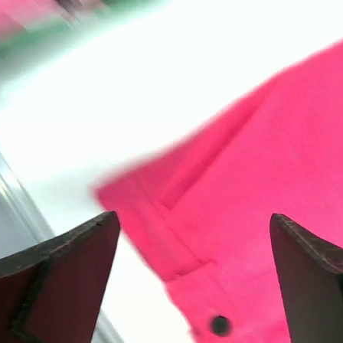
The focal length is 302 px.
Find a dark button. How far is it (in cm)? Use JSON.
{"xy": [222, 325], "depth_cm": 30.8}
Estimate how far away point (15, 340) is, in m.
0.07
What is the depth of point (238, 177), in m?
0.26
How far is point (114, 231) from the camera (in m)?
0.14
